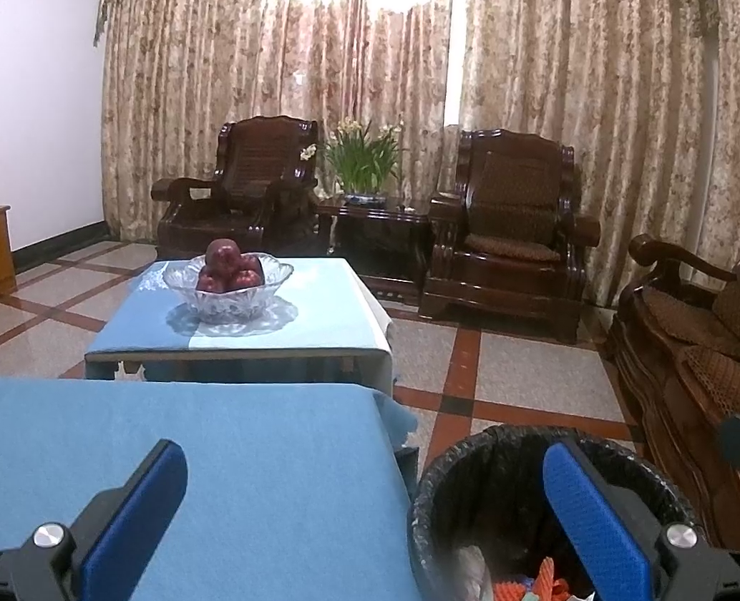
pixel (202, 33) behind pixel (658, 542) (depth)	9.1ft.
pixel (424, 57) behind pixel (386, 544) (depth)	7.0ft.
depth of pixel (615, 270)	8.5ft.
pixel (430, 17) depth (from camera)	8.0ft.
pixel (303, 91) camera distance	9.1ft.
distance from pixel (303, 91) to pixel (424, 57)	2.8ft.
